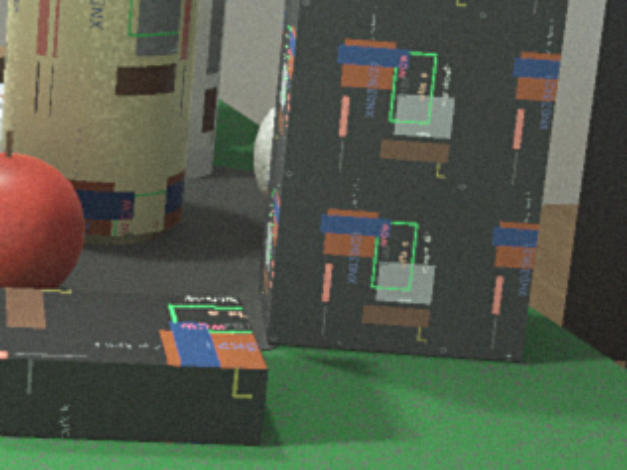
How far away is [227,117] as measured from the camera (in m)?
1.091

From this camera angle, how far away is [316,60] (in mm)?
701

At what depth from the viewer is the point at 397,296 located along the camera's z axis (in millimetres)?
728

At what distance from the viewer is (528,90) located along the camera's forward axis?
710mm

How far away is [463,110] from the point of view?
0.710 metres

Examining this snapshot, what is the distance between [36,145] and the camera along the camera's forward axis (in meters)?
0.818

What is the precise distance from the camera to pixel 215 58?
3.100 ft

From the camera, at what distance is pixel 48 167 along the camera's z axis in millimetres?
737
